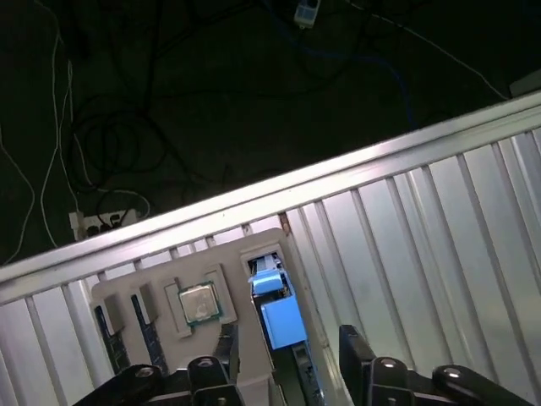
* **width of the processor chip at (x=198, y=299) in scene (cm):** 3.4
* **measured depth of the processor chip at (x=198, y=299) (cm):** 32.7
